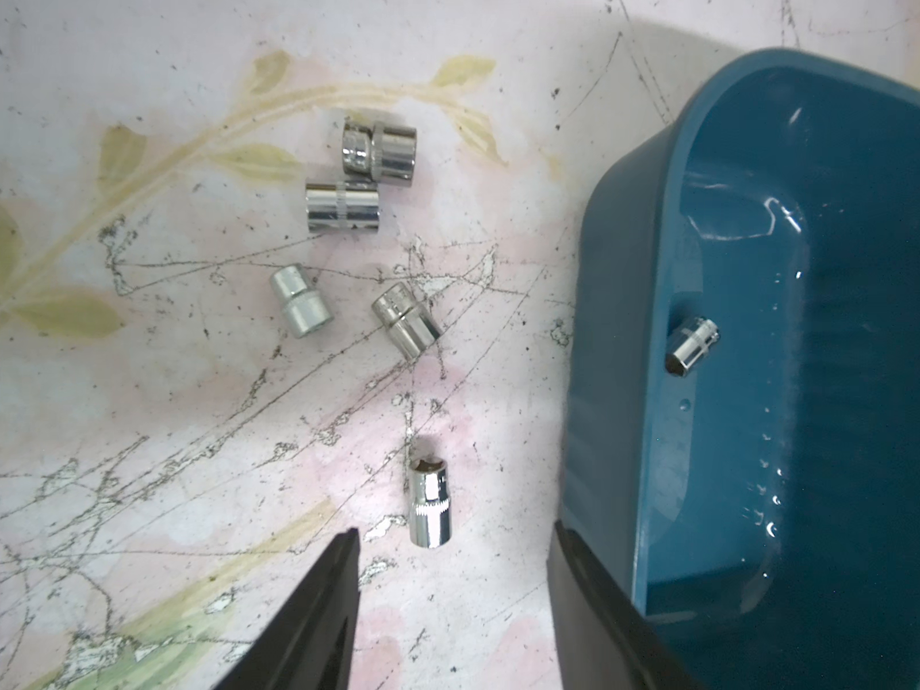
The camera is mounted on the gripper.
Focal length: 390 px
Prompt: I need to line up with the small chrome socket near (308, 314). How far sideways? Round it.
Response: left: 5 cm

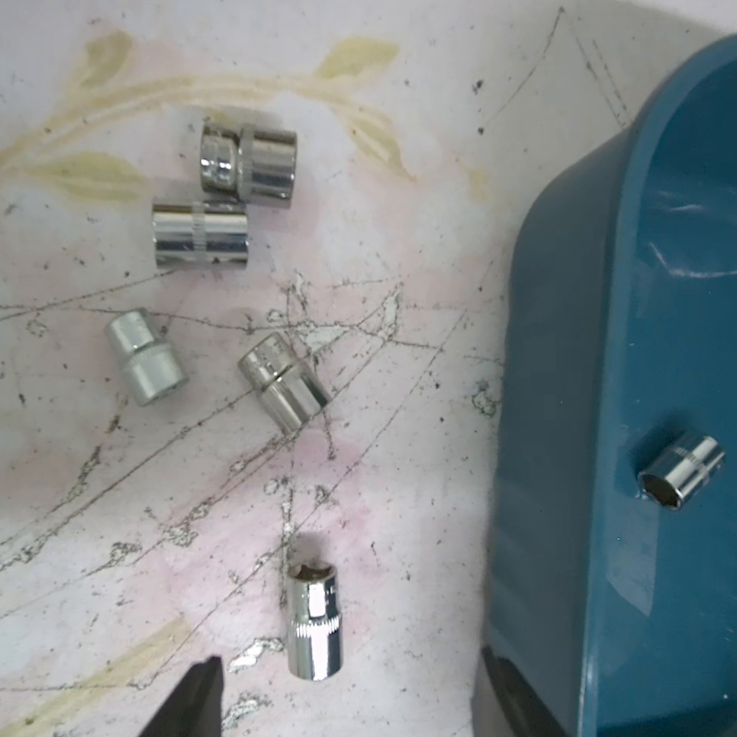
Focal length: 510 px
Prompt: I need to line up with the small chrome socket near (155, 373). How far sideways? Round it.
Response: left: 5 cm

